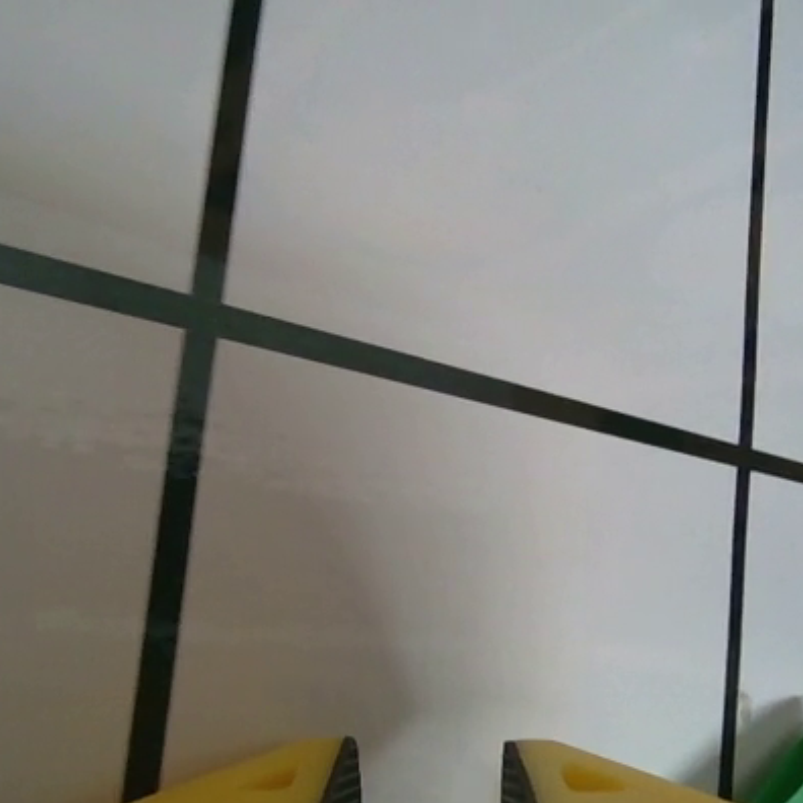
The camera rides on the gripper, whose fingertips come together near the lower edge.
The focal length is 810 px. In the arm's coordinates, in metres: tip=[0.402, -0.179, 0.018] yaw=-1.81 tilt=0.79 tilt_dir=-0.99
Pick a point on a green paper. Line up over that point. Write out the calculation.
Green paper: at (799, 791)
Spot straight below the gripper: (389, 758)
Offset right in the image ≈ 0.082 m
Offset up in the image ≈ -0.016 m
Image right, in the arm's axes = (cos(yaw), sin(yaw)) = (cos(-1.81), sin(-1.81)) = (-0.237, -0.972)
Image up, in the arm's axes = (-sin(yaw), cos(yaw)) = (0.972, -0.237)
Move = offset right × image right + offset up × image up = 0.082 × (-0.237, -0.972) + (-0.016) × (0.972, -0.237) = (-0.035, -0.076) m
Target = tip + move = (0.402, -0.179) + (-0.035, -0.076) = (0.367, -0.255) m
Distance to move = √((-0.035)² + (-0.076)²) = 0.084 m
Lined up before the move (within 0.02 m)? 0.084 ≥ 0.02, so no
